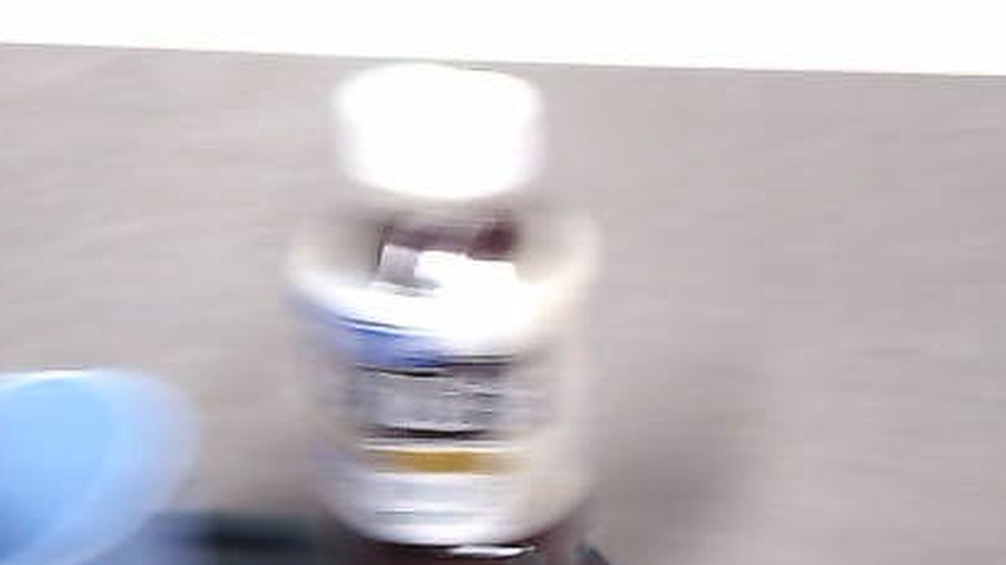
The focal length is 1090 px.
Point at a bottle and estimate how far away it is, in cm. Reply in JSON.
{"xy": [442, 286], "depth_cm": 23.6}
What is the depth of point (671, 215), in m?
0.571
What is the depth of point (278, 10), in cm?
72.4
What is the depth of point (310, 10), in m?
0.722
